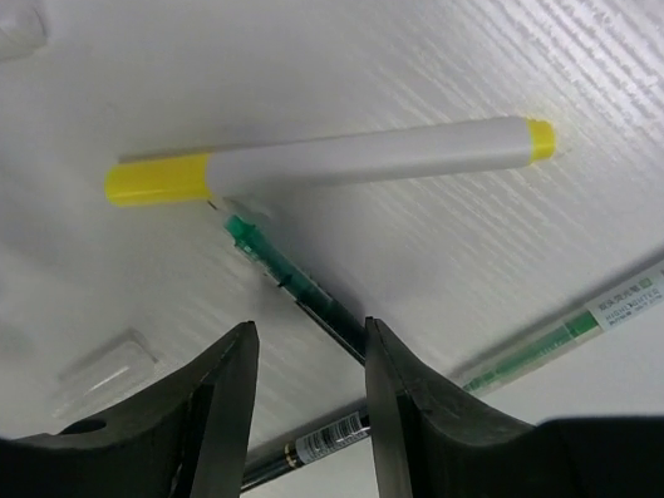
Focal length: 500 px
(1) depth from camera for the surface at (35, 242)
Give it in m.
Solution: Looks like 0.161 meters.
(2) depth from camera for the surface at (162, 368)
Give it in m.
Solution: Looks like 0.174 meters.
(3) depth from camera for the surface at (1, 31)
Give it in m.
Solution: Looks like 0.131 meters.
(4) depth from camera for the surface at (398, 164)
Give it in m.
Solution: Looks like 0.138 meters.
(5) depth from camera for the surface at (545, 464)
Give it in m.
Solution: Looks like 0.034 meters.
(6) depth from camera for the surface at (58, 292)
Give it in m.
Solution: Looks like 0.167 meters.
